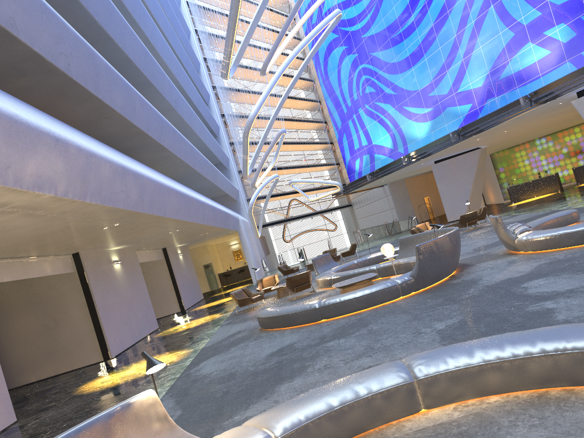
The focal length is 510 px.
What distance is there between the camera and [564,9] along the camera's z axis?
773 inches

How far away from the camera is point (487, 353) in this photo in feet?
14.6

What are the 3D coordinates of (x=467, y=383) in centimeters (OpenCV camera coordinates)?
(154, 129, 443)

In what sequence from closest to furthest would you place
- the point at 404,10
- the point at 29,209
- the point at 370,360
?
the point at 370,360
the point at 29,209
the point at 404,10

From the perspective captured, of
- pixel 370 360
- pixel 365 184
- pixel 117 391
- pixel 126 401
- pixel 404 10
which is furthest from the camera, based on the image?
pixel 365 184

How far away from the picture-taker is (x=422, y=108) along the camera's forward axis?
29659 mm

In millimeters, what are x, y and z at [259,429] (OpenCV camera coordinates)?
(-270, 1622, 4239)

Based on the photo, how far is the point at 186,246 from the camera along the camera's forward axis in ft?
102

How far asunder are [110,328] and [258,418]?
12783 mm

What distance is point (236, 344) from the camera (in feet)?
36.8

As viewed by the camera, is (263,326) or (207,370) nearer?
(207,370)

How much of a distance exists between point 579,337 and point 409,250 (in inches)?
420

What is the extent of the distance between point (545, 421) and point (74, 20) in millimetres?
14349

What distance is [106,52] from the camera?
15821 millimetres

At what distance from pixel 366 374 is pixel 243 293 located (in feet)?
43.1

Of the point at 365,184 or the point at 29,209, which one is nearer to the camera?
the point at 29,209

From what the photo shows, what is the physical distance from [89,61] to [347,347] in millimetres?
7540

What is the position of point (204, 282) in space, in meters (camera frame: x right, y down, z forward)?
(-6.72, 3.56, 38.82)

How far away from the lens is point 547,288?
7.78 m

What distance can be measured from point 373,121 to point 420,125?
553 centimetres

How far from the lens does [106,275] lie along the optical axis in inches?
669

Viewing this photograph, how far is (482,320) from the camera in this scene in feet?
23.2

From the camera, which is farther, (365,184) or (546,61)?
(365,184)
